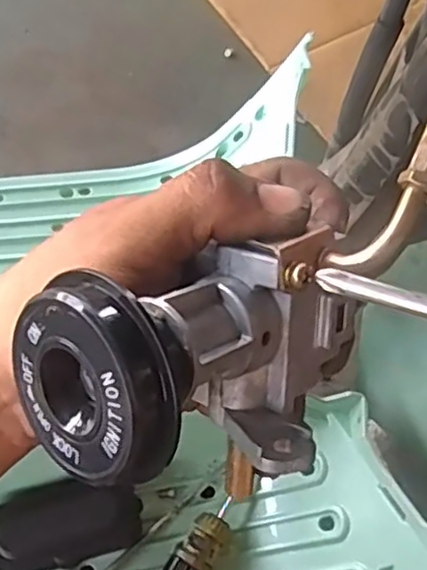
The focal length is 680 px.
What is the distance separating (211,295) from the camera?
0.643 ft

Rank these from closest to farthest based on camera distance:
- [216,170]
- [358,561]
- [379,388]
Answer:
[216,170] → [358,561] → [379,388]

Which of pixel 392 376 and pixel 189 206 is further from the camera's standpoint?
pixel 392 376

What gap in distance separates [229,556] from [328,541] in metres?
0.079

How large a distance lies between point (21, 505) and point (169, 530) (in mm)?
106

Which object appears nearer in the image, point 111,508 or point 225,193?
point 225,193

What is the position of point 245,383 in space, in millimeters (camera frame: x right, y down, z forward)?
(10, 30, 213)

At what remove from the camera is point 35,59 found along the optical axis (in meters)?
1.106

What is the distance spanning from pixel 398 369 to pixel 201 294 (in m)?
0.306

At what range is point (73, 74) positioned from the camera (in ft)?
3.619

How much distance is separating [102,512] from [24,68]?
0.840 m

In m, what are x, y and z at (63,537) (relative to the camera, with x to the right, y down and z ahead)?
(-0.102, 0.171, 0.464)

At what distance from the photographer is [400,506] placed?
1.389 feet

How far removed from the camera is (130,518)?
1.567 ft

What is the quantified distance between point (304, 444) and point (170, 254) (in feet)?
0.224

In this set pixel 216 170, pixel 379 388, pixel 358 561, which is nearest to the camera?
pixel 216 170

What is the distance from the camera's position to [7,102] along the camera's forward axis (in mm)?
1070

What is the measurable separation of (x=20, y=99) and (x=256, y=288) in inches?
38.50

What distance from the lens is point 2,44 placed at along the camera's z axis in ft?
3.647

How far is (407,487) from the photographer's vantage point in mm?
842

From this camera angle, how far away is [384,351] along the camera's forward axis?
475 mm

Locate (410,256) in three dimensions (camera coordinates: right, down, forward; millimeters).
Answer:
(122, -18, 432)

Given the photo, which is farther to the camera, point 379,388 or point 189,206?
point 379,388
